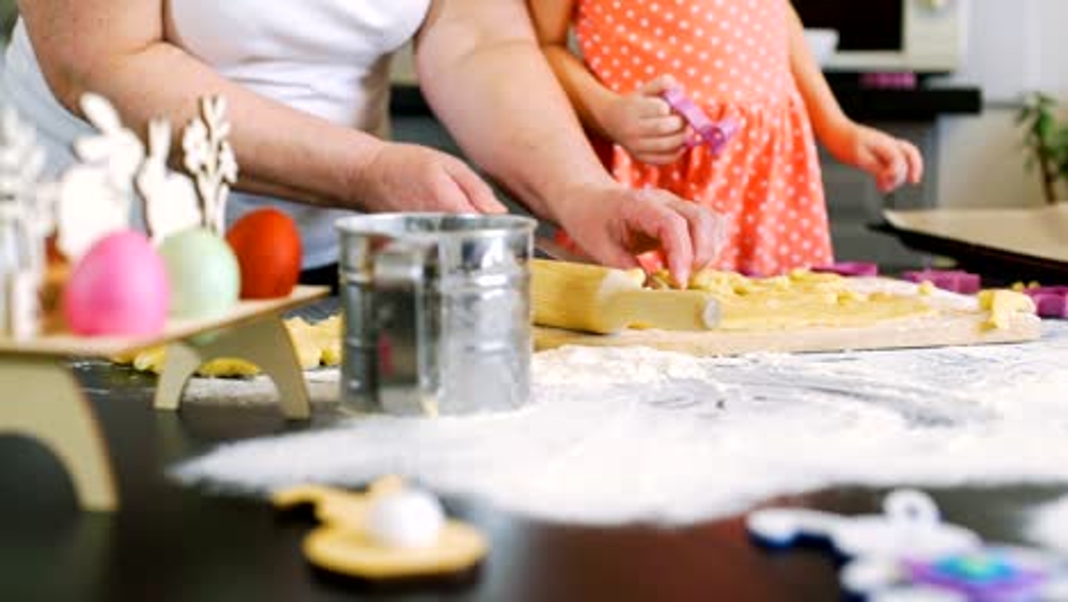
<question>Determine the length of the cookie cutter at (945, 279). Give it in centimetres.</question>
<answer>around 6.5 centimeters</answer>
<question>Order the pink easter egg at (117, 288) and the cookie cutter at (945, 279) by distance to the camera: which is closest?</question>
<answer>the pink easter egg</answer>
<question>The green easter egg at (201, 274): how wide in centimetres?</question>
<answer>around 4.6 centimeters</answer>
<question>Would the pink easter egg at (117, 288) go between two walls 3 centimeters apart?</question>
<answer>nope</answer>
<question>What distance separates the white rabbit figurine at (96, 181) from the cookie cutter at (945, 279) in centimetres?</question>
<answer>around 96.5 centimeters</answer>
